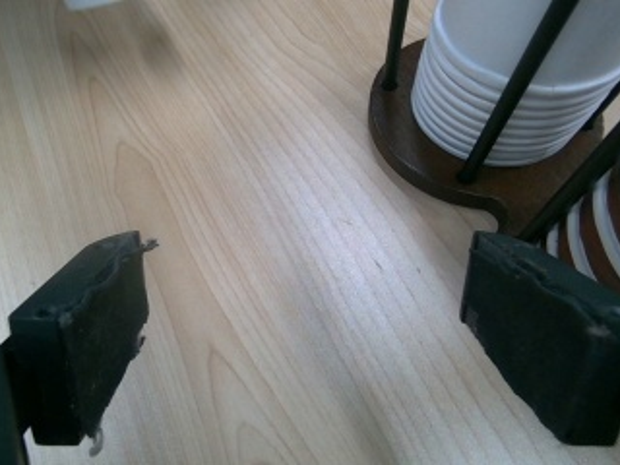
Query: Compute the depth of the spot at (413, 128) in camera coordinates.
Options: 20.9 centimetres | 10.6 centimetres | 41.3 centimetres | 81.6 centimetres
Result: 20.9 centimetres
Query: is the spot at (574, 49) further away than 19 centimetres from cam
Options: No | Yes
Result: No
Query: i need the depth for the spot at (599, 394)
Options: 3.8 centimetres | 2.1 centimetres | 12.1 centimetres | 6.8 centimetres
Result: 6.8 centimetres
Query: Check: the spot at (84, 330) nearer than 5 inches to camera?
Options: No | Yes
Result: Yes
